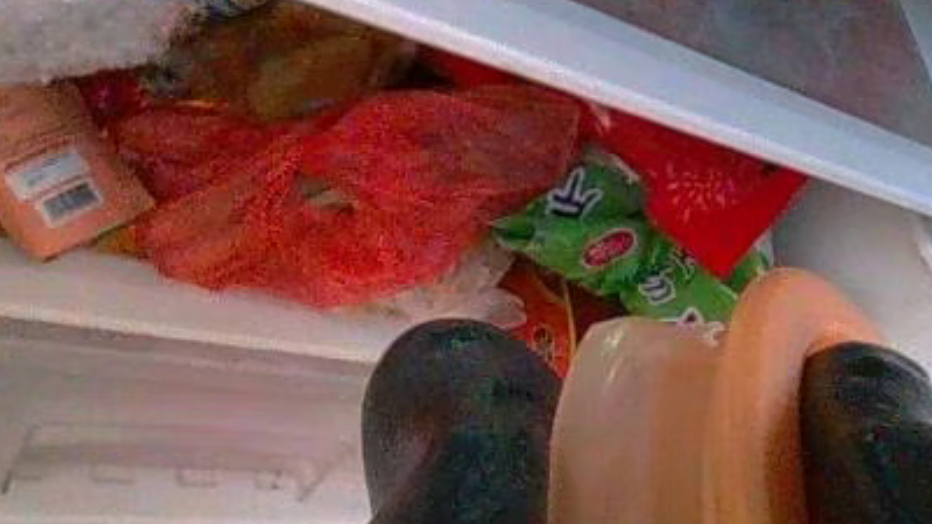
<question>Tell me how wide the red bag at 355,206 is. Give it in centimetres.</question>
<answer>About 7.7 centimetres.</answer>
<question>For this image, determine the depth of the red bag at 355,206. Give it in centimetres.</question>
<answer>About 37.4 centimetres.</answer>
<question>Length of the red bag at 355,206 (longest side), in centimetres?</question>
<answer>About 16.0 centimetres.</answer>
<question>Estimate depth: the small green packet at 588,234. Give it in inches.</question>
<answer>About 16.5 inches.</answer>
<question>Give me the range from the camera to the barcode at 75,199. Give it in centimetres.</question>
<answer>About 34.0 centimetres.</answer>
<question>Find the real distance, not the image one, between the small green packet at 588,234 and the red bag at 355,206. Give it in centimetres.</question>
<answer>About 10.2 centimetres.</answer>
